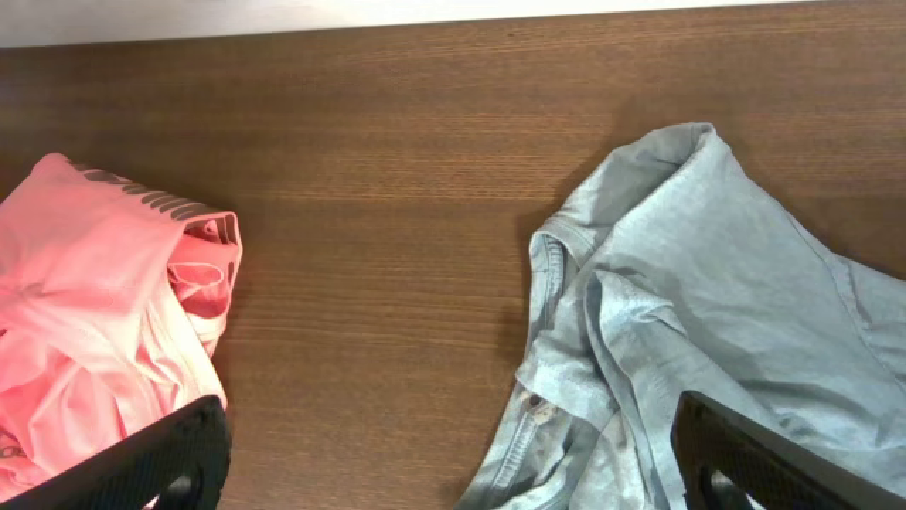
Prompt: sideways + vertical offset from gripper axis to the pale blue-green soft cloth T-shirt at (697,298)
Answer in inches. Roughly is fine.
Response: Right 6 in / down 3 in

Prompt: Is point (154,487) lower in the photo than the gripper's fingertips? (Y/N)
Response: Y

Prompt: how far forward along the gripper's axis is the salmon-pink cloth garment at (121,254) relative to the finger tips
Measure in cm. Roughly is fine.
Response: 19 cm

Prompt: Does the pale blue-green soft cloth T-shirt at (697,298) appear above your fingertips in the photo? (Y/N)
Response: Y

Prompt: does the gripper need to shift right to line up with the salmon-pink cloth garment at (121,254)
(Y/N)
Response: N

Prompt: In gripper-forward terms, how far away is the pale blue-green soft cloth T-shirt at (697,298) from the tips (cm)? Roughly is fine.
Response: 17 cm

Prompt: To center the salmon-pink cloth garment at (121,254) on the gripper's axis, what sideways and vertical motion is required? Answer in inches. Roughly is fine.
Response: Left 8 in / down 2 in

